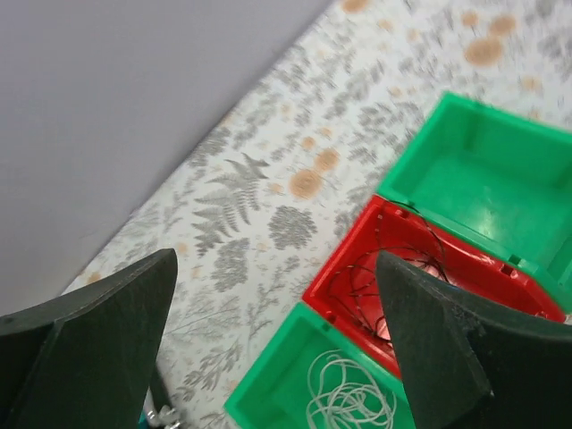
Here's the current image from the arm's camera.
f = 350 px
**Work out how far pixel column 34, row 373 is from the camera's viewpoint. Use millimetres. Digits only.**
64

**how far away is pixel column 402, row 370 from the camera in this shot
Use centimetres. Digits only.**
11.9

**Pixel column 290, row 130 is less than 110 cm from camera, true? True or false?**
true

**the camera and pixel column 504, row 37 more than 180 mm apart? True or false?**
true

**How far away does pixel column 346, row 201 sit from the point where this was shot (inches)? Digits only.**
16.4

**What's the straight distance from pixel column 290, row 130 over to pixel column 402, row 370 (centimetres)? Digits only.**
40.0

